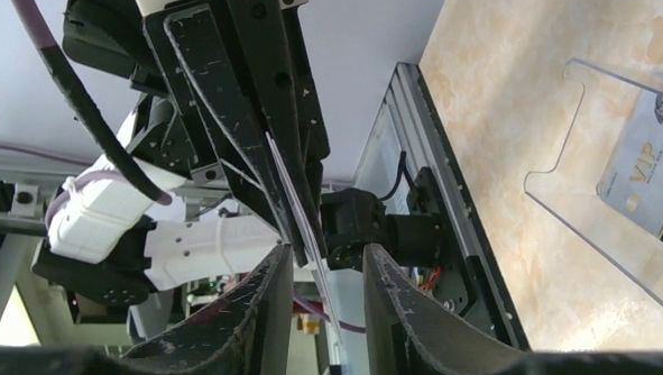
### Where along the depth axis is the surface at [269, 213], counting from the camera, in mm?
243

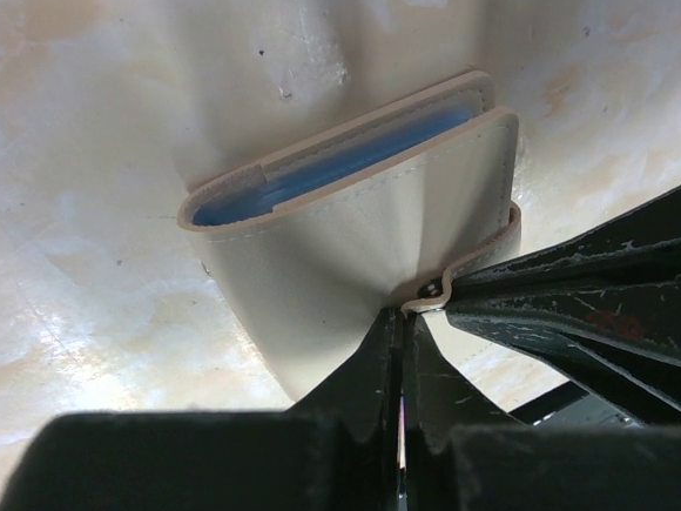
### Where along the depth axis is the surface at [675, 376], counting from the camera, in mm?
100

